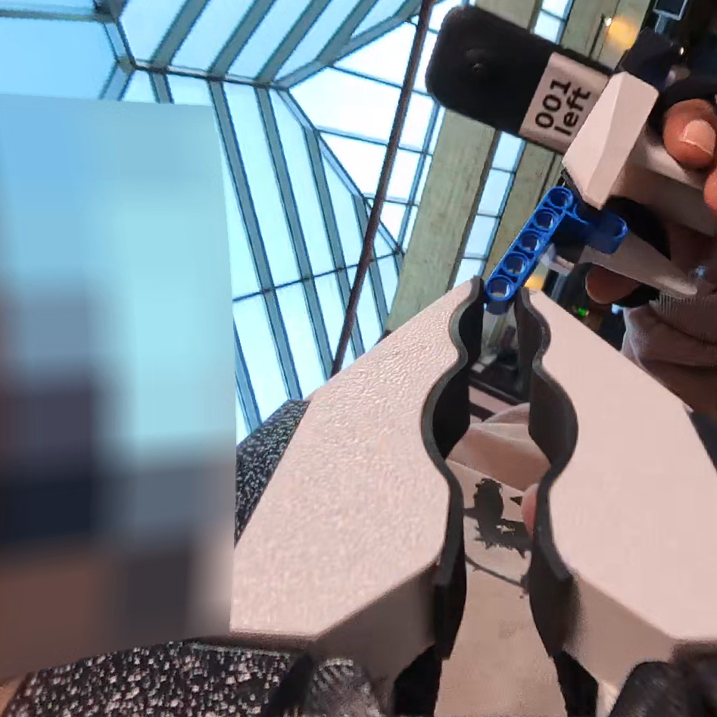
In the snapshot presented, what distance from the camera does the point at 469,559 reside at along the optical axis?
298 millimetres

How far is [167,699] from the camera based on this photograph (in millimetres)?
65

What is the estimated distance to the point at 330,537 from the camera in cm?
7.7

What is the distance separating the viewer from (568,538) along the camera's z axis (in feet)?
0.230

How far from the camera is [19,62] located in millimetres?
4293

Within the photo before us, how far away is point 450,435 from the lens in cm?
10.5

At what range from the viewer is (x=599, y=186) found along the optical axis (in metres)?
0.142
